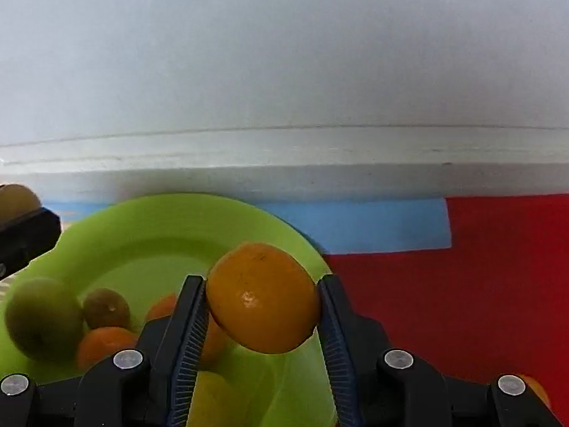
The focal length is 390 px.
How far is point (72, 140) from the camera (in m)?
0.275
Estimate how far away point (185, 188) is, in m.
0.273
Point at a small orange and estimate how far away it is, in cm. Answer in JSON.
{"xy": [264, 300], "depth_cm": 9.4}
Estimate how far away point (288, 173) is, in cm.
25.7
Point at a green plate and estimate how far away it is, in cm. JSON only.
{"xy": [142, 246], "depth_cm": 25.1}
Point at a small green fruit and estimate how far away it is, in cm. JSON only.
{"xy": [43, 323], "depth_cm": 17.2}
